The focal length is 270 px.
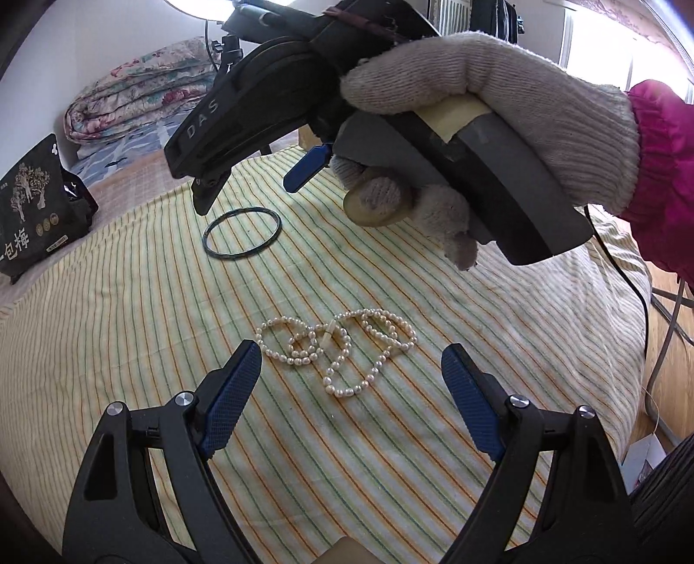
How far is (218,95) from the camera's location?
81 millimetres

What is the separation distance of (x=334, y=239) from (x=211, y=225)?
0.374 ft

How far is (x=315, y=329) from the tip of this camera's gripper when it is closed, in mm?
27

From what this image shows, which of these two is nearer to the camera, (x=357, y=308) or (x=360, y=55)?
(x=360, y=55)

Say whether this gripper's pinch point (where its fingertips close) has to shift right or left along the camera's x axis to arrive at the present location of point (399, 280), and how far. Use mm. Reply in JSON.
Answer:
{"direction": "right", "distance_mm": 35}

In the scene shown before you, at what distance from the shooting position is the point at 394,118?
0.101 m

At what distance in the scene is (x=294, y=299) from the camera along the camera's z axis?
0.167 meters

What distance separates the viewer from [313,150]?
0.192 metres

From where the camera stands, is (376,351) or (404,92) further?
(376,351)

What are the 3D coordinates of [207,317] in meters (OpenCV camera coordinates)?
(-0.091, 0.028, 0.154)

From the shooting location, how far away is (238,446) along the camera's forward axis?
104mm

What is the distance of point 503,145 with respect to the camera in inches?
3.16

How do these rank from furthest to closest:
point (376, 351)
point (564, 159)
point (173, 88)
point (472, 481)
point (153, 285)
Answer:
point (173, 88) > point (153, 285) > point (376, 351) > point (472, 481) > point (564, 159)

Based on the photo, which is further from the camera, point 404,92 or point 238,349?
point 238,349

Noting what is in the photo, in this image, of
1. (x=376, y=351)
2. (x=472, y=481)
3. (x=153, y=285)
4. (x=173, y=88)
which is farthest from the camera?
(x=173, y=88)

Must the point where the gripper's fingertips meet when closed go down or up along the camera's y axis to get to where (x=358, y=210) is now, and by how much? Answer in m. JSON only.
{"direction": "up", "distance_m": 0.063}

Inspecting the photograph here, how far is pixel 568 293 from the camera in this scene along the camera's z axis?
0.580 ft

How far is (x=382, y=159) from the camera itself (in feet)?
0.374

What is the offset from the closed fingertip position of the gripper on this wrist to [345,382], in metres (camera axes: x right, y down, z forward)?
(-0.001, 0.022, 0.002)

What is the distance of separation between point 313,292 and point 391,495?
0.129m

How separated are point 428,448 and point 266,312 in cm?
12.2

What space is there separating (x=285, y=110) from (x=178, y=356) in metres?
0.147

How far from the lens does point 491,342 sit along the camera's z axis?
14.9 centimetres

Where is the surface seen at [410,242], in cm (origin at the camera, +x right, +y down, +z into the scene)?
(4.9, -2.5, 20.8)

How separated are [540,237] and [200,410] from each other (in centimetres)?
13.5

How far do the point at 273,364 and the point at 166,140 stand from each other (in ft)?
2.182

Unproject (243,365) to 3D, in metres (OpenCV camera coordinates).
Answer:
(-0.040, 0.036, 0.093)
